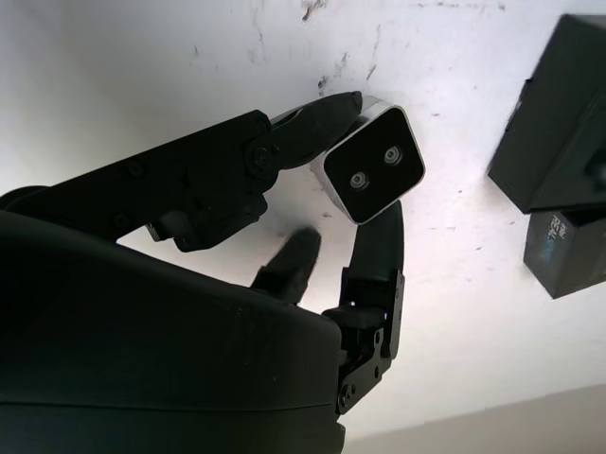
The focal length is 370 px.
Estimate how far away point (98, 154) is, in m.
0.152
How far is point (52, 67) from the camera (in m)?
0.129
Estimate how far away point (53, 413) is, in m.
0.046
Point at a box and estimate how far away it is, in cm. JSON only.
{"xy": [547, 165], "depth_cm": 16.4}
